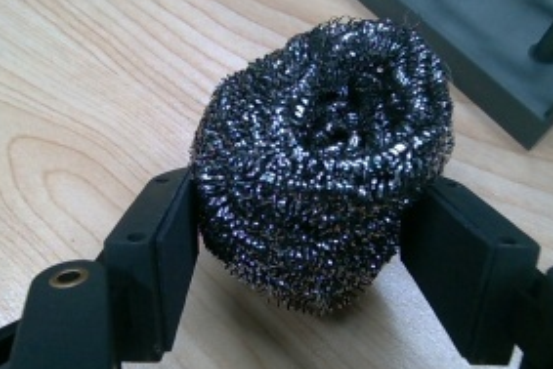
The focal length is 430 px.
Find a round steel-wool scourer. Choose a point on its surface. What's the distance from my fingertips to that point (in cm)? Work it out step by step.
Where the fingertips would meet: at (300, 211), depth ≈ 11.2 cm
Round steel-wool scourer: at (286, 217), depth ≈ 7.4 cm
Forward = object depth - fingertip depth = 7.4 - 11.2 = -3.8 cm
Right of the fingertips ≈ -0.5 cm
Down from the fingertips ≈ -0.1 cm
Total distance = √(forward² + right² + down²) = √((-3.8)² + (-0.5)² + (-0.1)²) = 3.8 cm
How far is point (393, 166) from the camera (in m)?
0.071
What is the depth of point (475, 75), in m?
0.145
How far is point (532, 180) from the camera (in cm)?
13.5
